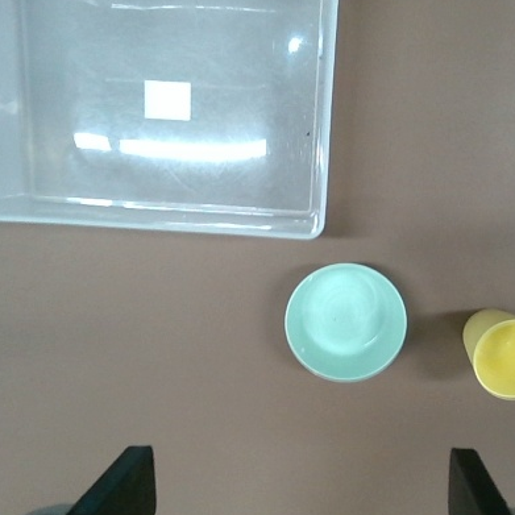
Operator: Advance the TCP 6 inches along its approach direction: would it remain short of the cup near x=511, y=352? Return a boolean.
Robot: True
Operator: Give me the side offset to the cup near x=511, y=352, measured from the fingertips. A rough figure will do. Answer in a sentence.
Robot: The side-to-side move that centers the gripper on the cup near x=511, y=352 is 19 centimetres to the right.
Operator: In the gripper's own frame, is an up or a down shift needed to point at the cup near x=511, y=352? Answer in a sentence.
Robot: To aim directly at the cup near x=511, y=352, the end effector must shift, in its own frame, down.
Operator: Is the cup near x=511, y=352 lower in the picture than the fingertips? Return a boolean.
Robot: False.
